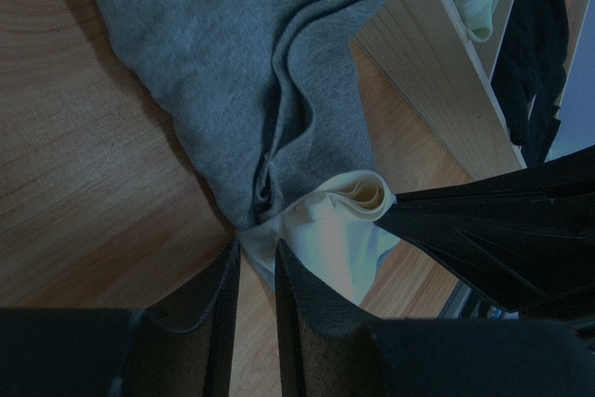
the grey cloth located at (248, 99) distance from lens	5.1 inches.
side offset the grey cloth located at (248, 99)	Left 0.1 inches.
